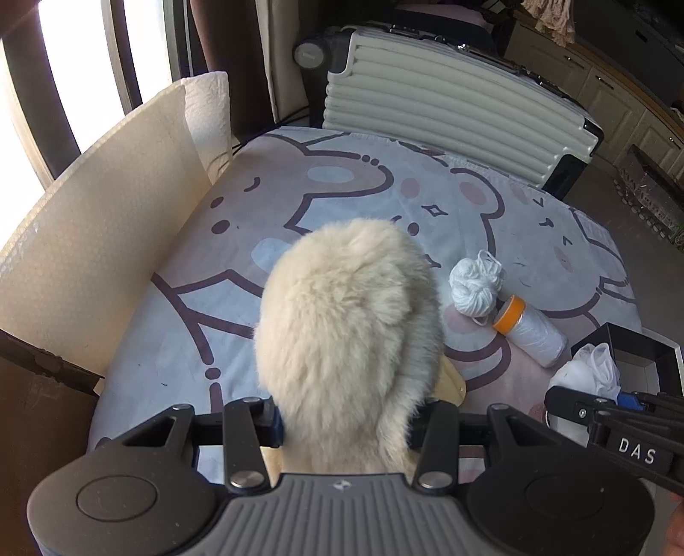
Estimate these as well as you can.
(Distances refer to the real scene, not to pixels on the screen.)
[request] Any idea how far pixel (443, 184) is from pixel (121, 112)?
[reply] 0.491m
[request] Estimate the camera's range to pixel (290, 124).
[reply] 0.497m
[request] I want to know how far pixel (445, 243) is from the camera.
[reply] 0.376m
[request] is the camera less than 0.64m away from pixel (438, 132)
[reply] yes
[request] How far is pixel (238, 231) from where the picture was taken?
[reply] 0.360m
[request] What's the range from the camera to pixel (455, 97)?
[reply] 0.386m
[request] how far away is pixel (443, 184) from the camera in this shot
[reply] 0.437m
